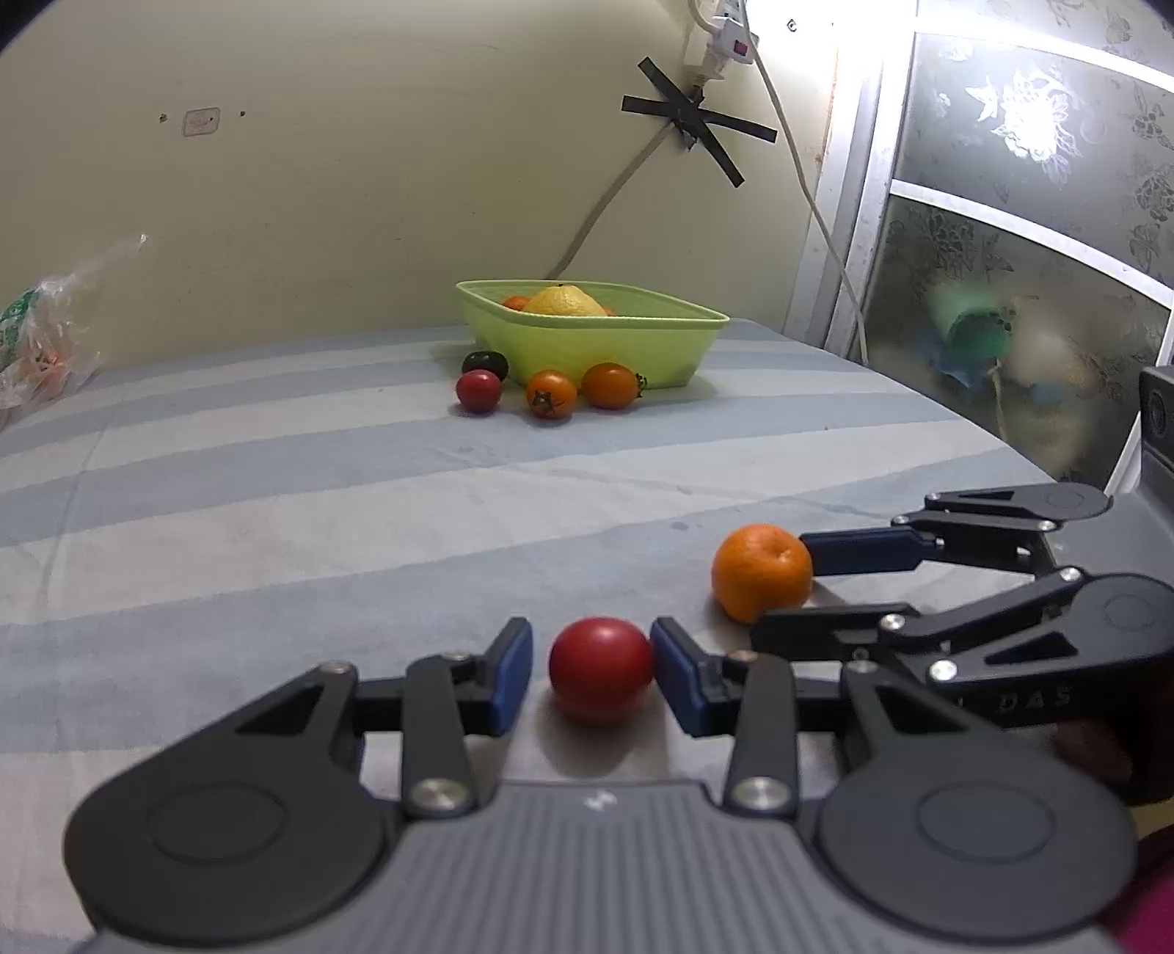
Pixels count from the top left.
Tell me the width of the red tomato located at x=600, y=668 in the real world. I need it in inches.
~1.1 inches
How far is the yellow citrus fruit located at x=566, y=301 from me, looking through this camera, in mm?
~351 millimetres
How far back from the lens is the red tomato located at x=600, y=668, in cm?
~13.6 centimetres
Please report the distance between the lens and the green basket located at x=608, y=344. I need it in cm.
~33.8 centimetres
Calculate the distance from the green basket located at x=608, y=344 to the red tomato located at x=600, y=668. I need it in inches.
~9.8 inches
